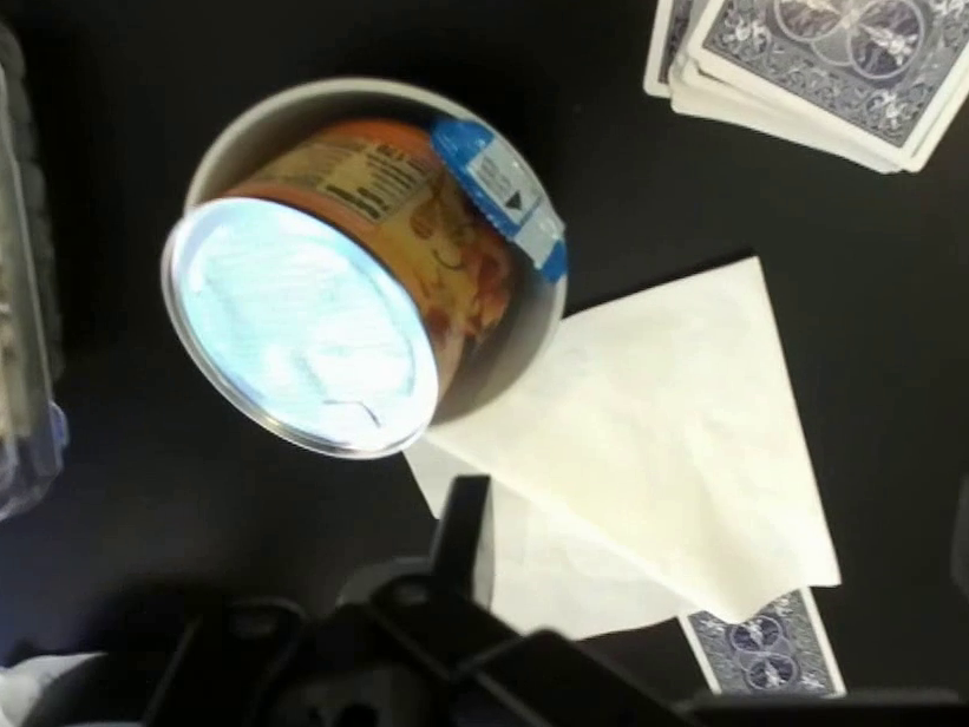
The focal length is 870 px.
Lengthwise, the small blue packet comes in at around 5.0 cm.
